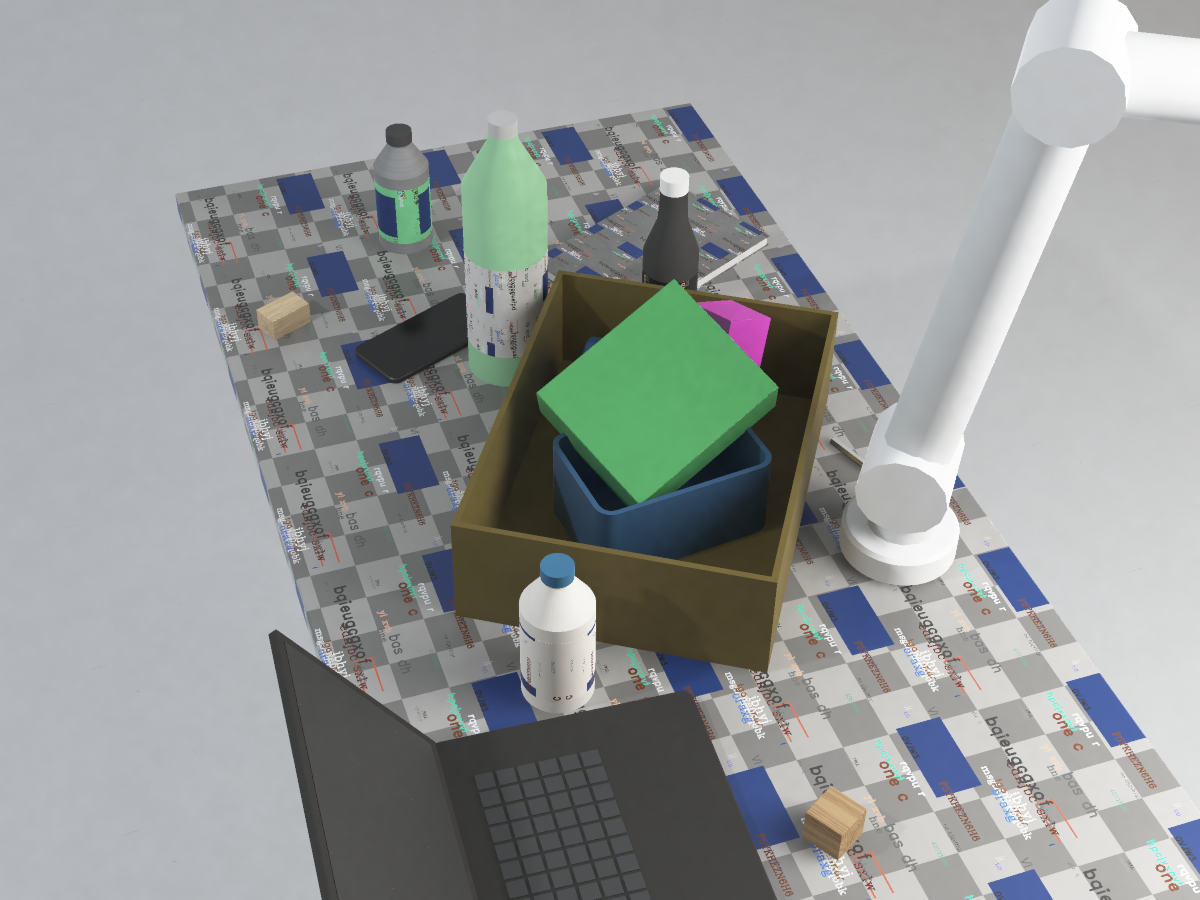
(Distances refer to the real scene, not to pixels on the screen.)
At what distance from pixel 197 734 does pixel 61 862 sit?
26.1 cm

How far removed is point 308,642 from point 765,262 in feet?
3.223

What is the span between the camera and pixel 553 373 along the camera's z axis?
2000mm

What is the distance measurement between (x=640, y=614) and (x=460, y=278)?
23.98 inches

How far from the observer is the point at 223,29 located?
4.078 meters

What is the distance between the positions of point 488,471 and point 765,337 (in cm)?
32.5

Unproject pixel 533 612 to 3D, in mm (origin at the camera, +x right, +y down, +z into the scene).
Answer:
(-58, 141, 1601)

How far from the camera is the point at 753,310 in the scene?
1.884 metres

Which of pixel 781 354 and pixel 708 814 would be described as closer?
pixel 708 814

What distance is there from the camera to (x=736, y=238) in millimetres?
2195

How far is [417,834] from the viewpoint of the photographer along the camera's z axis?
4.854 ft

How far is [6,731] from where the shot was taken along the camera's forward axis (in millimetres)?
2610

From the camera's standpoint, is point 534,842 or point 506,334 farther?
point 506,334

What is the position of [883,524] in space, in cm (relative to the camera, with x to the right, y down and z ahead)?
(26.9, 7.1, 175.5)

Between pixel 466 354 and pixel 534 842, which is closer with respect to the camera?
pixel 534 842

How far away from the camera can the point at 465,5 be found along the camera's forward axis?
4.172 m

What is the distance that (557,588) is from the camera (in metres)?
1.590
